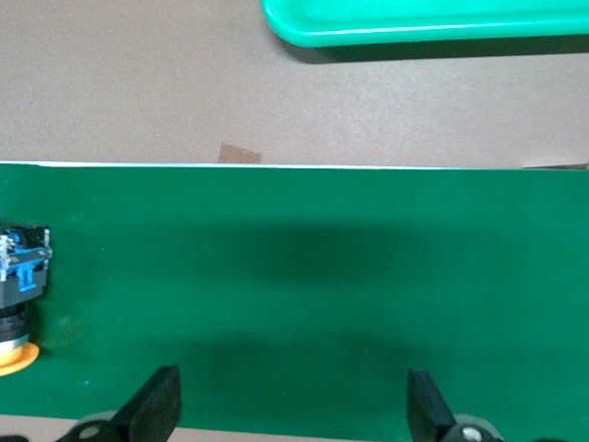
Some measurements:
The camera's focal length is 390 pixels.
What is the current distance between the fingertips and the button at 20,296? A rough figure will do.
Distance is 15 centimeters.
